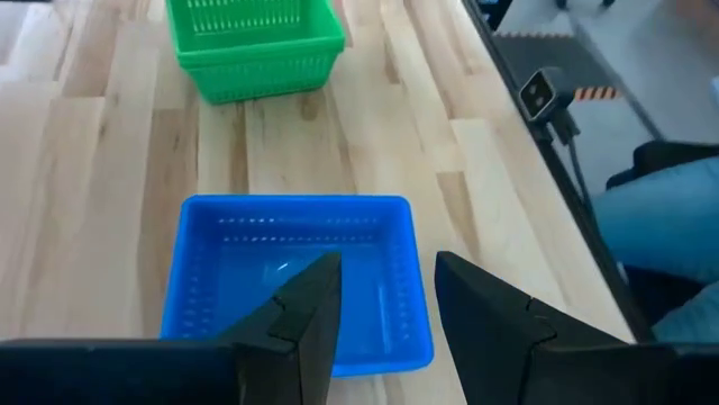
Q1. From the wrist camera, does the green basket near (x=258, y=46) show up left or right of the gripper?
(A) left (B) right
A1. A

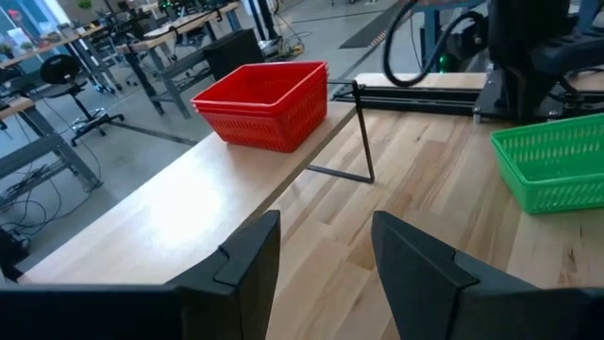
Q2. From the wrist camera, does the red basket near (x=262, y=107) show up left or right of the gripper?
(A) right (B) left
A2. B

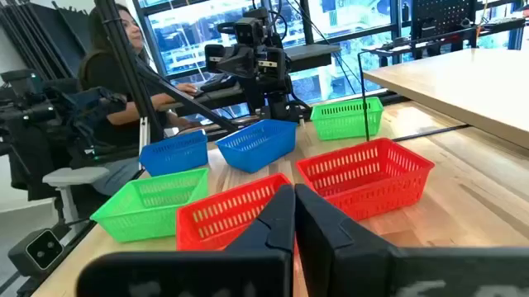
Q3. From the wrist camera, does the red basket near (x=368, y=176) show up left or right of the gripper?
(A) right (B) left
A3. A

